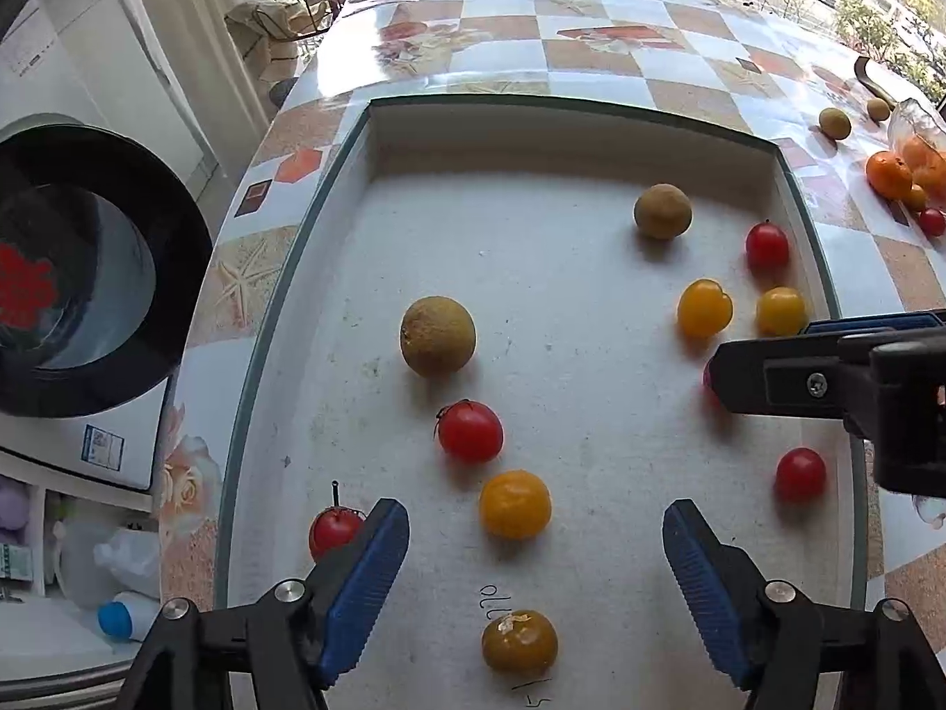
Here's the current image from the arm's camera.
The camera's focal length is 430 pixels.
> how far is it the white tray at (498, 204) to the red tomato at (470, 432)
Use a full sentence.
Taking depth into account, the white tray at (498, 204) and the red tomato at (470, 432) are 11.0 cm apart.
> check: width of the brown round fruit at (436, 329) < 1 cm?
no
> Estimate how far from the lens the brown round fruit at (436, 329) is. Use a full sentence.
The distance from the camera to the brown round fruit at (436, 329) is 13.3 cm.
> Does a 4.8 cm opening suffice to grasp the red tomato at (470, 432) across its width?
yes
